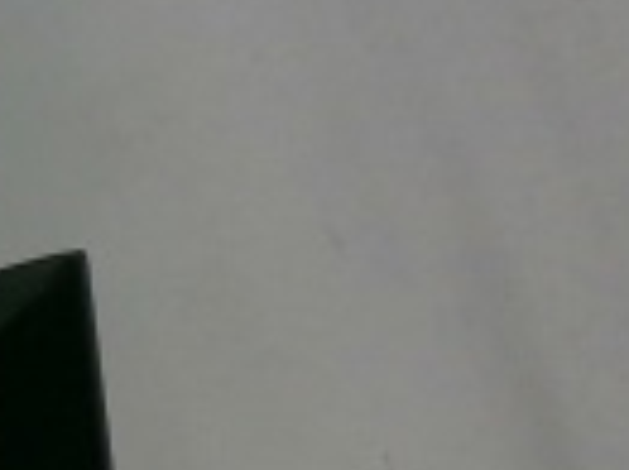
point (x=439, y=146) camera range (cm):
28.1
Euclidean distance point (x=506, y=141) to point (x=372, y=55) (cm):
4.3
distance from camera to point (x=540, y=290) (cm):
27.9
